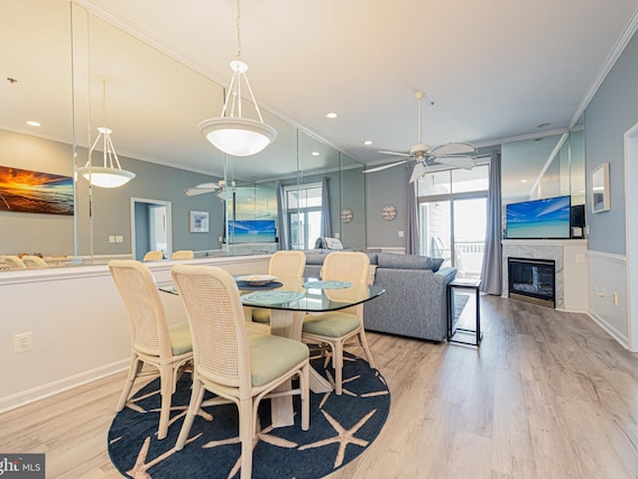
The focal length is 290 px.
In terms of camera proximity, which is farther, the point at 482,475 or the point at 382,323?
the point at 382,323

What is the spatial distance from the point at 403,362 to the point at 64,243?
9.22ft

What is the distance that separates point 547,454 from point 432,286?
1544mm

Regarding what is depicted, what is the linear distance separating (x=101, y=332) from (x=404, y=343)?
2.64 meters

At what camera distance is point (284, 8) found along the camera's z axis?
7.24 feet

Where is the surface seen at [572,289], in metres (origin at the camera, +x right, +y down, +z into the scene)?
(3.61, 0.72, 4.00)

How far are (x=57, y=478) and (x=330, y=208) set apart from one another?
5.58 metres

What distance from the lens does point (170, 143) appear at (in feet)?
10.2

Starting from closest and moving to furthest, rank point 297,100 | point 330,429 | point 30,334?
1. point 330,429
2. point 30,334
3. point 297,100

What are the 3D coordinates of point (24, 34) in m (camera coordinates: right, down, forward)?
(-2.09, -1.46, 2.11)

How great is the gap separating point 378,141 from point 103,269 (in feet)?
15.3

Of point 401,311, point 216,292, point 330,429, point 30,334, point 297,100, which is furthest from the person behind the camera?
point 297,100

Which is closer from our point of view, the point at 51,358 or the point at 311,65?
the point at 51,358

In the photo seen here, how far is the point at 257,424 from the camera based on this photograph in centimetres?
167

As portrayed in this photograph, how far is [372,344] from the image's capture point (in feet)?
9.43

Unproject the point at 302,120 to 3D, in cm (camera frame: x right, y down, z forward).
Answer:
(-25, -182, 443)

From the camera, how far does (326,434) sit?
61.3 inches

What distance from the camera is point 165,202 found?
2.93 m

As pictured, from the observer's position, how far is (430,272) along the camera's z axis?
2.83 m

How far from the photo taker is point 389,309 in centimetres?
304

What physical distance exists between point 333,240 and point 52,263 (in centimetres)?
425

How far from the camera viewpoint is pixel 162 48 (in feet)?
8.67
